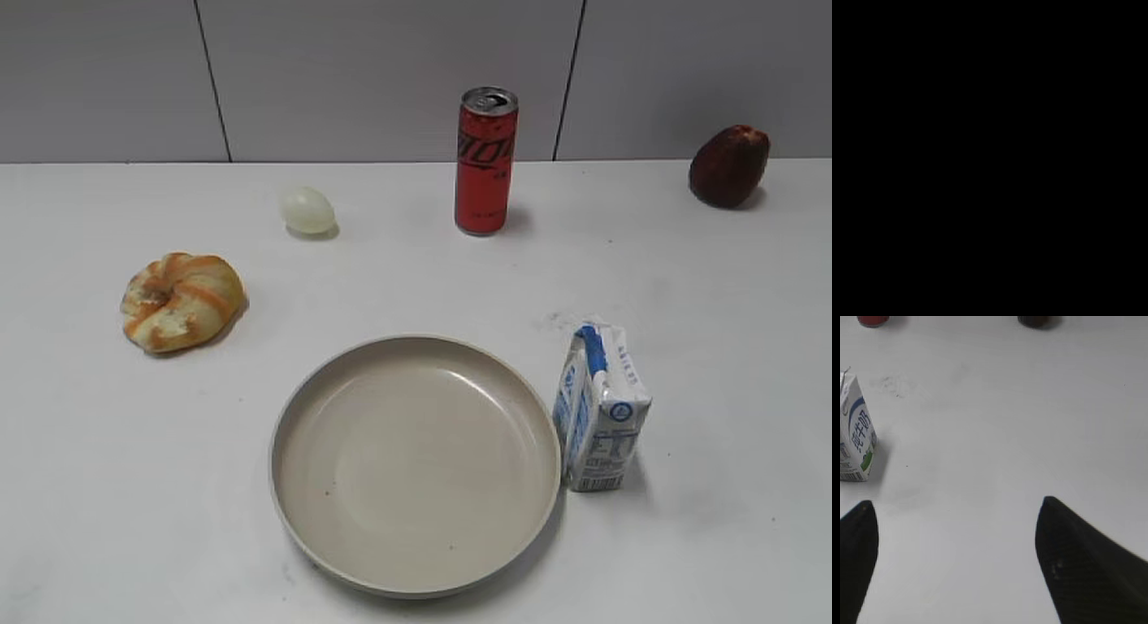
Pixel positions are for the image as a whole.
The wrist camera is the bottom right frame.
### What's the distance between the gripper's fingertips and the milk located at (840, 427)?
17.6 centimeters.

